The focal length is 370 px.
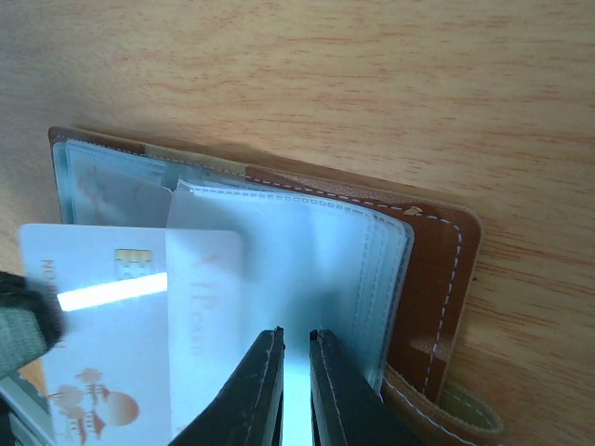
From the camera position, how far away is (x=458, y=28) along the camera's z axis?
2.65 inches

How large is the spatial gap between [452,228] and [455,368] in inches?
1.33

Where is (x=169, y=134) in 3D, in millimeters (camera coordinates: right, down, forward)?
(-40, -27, 116)

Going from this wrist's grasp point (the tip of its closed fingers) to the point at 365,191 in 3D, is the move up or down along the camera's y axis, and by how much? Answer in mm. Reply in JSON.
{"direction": "up", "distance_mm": 40}

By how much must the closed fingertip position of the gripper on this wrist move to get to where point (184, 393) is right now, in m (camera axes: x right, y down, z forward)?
(-0.037, 0.023, 0.023)

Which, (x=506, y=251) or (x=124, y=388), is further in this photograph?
(x=124, y=388)

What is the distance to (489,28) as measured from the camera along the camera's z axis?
6.5 cm

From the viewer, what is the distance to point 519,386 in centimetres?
7.7

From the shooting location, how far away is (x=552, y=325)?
0.071 metres

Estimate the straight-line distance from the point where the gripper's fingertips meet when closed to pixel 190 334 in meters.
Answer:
0.036

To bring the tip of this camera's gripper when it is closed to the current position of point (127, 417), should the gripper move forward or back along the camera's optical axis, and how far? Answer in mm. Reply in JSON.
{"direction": "forward", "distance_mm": 25}

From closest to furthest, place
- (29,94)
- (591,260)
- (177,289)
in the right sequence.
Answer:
(591,260) < (177,289) < (29,94)

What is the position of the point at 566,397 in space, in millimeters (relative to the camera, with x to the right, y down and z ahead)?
(54, 35, 72)

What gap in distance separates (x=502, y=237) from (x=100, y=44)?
136 mm

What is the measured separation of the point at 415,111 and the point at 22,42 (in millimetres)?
166

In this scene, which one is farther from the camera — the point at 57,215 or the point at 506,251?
the point at 57,215

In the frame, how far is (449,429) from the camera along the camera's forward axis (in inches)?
2.87

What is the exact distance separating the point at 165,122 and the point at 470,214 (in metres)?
0.093

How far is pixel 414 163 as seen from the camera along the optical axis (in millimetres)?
78

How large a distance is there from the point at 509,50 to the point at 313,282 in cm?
6.1

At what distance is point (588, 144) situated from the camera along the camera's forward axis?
2.42 inches

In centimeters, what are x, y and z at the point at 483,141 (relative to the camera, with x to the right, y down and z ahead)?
(3.6, -1.5, 7.0)

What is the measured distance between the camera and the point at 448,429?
7.3 centimetres

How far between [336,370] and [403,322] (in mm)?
23

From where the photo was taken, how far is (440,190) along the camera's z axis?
76 millimetres

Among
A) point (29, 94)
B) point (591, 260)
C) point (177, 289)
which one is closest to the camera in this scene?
point (591, 260)
